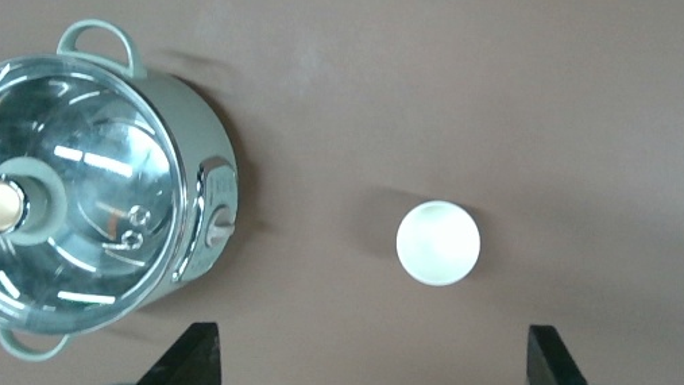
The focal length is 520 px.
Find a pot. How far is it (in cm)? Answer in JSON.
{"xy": [103, 169], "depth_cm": 50.7}
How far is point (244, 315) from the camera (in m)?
0.583
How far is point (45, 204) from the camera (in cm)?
40.9
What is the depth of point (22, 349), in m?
0.474
